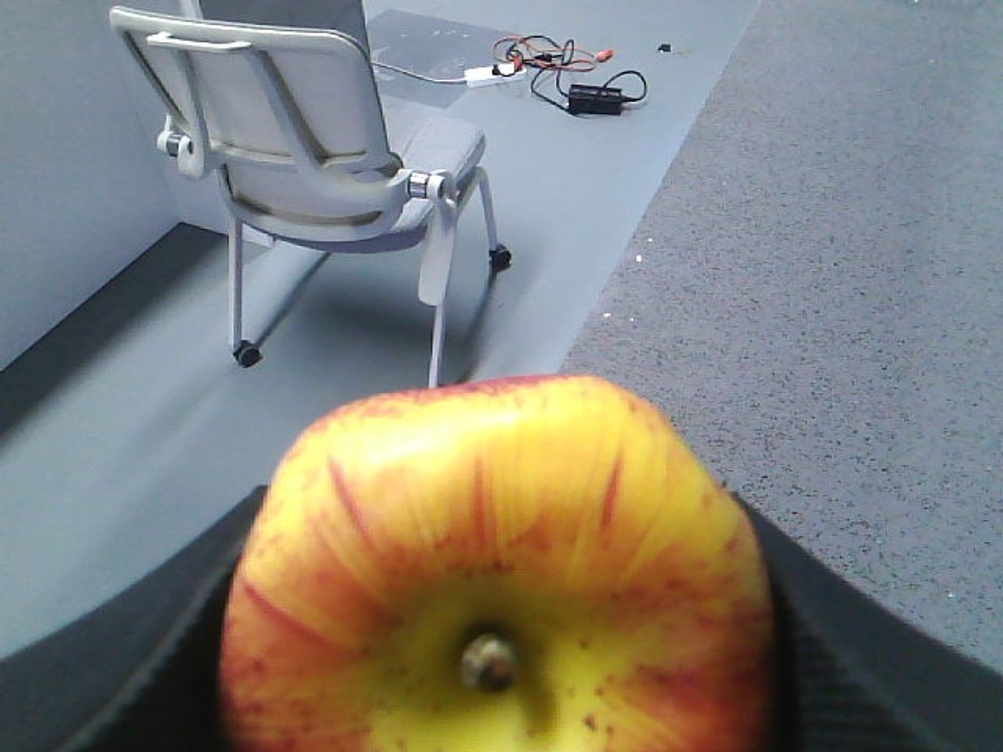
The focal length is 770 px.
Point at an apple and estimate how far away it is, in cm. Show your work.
Pixel: (502, 547)
Endpoints: (238, 563), (762, 563)
Size in pixels = 762 − 238 = 524 px
Actual size ≈ 6.1 cm
Depth = focal length × actual size / size in pixels = 770 × 6.1 / 524 = 9.0 cm
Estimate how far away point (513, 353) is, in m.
1.819
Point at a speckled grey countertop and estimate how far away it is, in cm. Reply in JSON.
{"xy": [831, 237], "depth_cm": 76.8}
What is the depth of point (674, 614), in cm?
8.6
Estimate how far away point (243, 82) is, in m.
1.183
